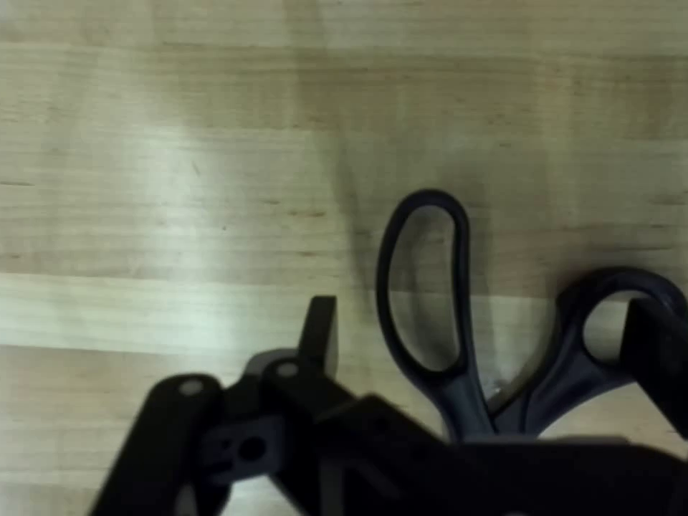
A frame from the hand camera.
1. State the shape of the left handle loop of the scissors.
A long, narrow oval
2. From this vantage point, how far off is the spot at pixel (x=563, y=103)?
About 16.8 centimeters
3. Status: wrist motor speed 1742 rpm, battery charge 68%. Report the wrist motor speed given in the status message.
1742 rpm
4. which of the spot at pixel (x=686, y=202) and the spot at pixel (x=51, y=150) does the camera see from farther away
The spot at pixel (x=51, y=150)
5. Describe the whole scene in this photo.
A pale wooden surface with visible grain and soft patches of reflected light fills the view. A pair of scissors with black handles lies at the lower right, with its lower part hidden. Black gripper parts reach in from the bottom and right edges.
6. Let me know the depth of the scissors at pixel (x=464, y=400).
About 18.2 centimeters
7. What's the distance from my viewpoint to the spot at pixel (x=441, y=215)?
About 17.8 centimeters
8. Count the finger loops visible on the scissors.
Two
